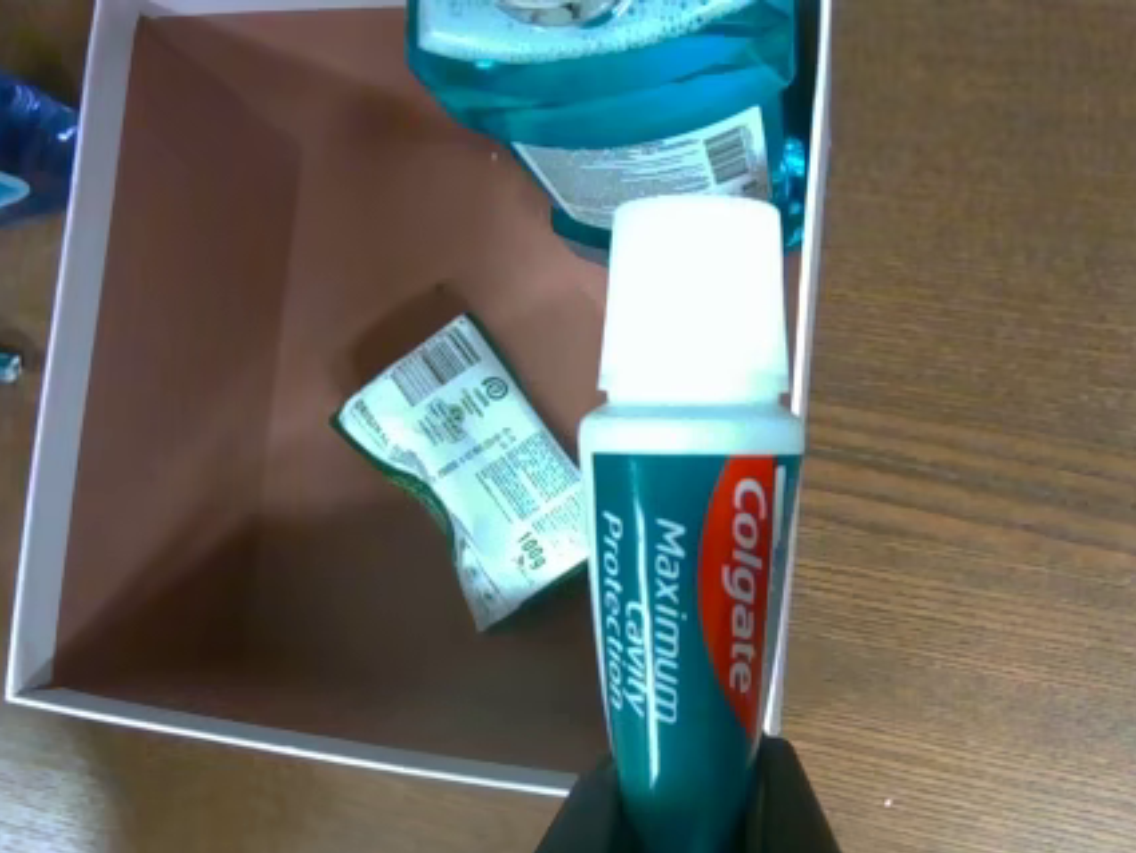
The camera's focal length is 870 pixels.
The 3D distance between the cap at pixel (693, 338) and the teal bottle at pixel (626, 89) comes to 116 mm.
The real-world width of the cap at pixel (693, 338) is close to 15 mm.
